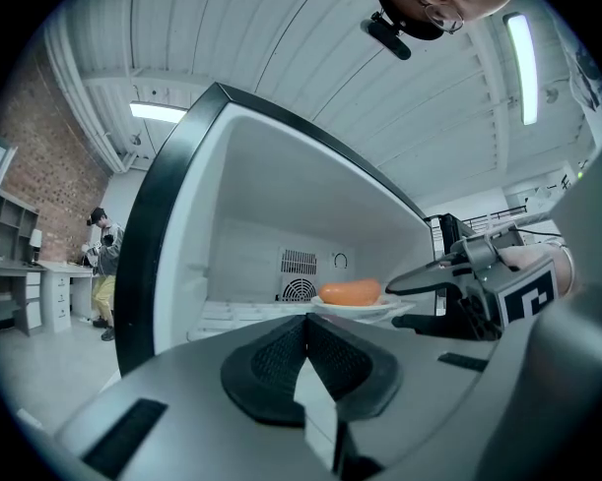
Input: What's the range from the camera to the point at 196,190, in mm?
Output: Maybe 64 mm.
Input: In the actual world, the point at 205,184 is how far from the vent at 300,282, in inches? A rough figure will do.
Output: About 11 in, straight-line.
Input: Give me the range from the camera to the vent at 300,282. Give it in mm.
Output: 310 mm or so.
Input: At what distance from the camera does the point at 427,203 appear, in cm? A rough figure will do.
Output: I'd say 253 cm.
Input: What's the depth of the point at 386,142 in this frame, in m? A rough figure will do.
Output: Around 1.64 m.
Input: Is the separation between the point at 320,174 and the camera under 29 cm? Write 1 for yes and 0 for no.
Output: 1
